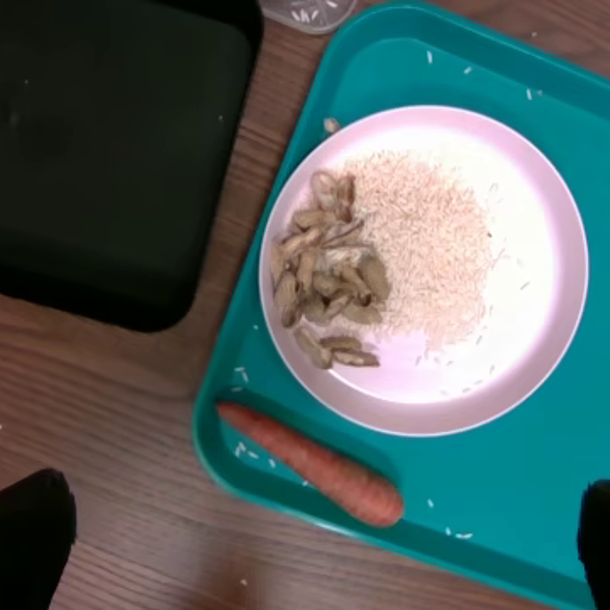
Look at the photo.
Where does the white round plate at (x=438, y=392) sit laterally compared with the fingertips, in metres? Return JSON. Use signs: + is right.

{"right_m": 0.067}

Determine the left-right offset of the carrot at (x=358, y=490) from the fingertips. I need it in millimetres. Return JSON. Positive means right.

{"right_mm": 17}

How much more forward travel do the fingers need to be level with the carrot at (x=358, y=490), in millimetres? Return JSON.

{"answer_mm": 170}

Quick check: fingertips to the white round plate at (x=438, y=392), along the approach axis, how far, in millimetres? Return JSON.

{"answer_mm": 208}

